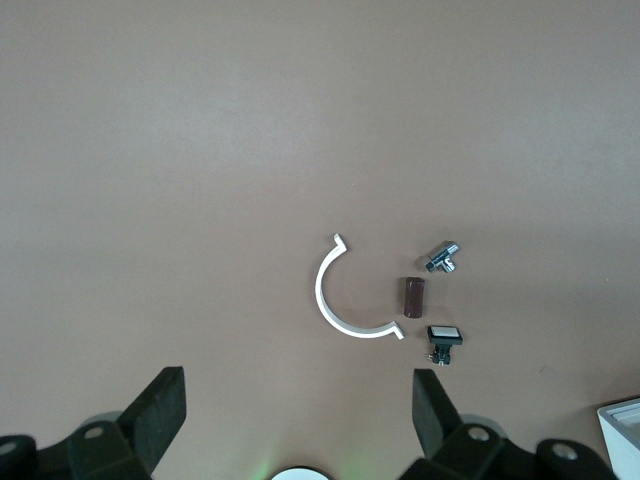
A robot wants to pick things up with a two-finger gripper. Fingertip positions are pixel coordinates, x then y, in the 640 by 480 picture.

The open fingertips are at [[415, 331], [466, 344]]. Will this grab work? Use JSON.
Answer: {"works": true}

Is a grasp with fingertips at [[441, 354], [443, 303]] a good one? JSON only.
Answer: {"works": false, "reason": "slips"}

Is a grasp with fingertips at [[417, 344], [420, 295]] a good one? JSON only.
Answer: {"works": false, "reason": "finger_hits_object"}

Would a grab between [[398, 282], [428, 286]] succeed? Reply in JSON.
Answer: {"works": true}

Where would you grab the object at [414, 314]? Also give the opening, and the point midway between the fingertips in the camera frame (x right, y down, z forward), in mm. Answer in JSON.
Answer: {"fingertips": [[398, 295], [427, 297]], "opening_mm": 47, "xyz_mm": [146, 85, 630]}

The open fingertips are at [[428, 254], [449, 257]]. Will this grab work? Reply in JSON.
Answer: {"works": false, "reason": "too_narrow"}

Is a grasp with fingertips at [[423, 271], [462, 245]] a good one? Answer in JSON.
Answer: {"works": true}

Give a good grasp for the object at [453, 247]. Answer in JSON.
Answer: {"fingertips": [[433, 245], [453, 273]]}

